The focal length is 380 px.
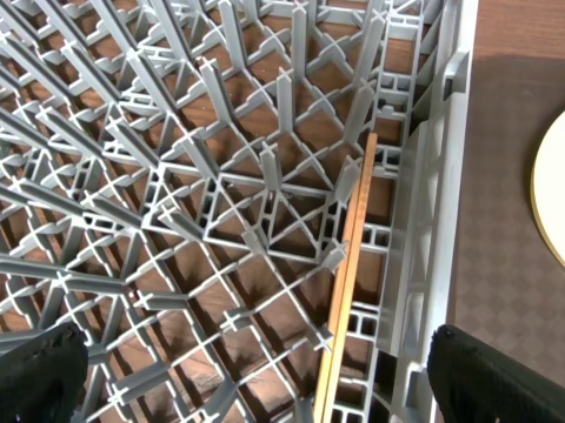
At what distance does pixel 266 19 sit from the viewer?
35.9 cm

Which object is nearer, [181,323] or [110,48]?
[181,323]

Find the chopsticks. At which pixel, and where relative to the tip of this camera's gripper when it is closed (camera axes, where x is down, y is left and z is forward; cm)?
[351,259], offset (0.1, -5.8, 19.0)

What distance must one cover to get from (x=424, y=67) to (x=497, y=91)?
2.82 inches

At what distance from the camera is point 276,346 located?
0.975 feet

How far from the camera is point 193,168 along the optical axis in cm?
31.9

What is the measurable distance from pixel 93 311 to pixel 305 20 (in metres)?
0.278

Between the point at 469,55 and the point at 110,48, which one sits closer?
the point at 469,55

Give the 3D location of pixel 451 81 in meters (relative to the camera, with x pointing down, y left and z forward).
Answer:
(-0.084, -0.108, 0.254)

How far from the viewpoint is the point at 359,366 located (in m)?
0.289

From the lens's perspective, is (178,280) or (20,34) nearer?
(178,280)

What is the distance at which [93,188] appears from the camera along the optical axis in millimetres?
319

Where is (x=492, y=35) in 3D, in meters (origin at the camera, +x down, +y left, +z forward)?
(-0.157, -0.187, 0.354)

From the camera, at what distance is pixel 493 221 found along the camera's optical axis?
313mm

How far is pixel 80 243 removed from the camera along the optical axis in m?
0.309

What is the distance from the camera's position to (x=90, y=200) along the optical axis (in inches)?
10.72

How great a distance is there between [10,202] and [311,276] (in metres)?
0.273

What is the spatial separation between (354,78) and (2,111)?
0.931ft
